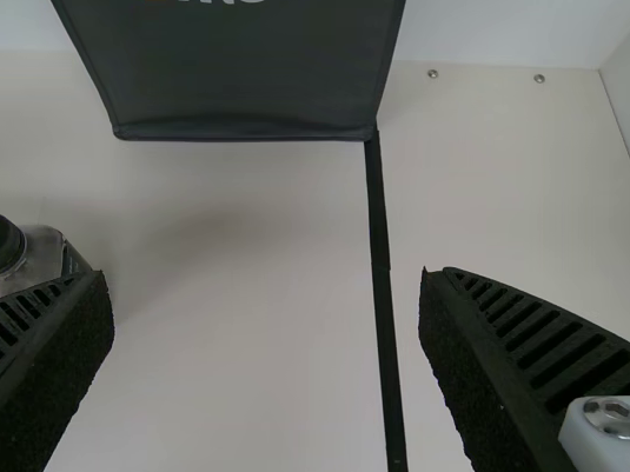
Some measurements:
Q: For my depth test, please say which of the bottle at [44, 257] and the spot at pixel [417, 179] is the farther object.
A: The more distant is the spot at pixel [417, 179].
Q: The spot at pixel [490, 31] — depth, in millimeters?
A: Maybe 577 millimeters.
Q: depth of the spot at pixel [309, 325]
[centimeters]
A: Estimated at 44.2 centimeters.
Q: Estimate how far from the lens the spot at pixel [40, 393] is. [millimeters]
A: Approximately 79 millimeters.
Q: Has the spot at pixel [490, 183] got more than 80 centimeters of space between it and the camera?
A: No
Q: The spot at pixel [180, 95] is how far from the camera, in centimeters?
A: Around 46.8 centimeters.
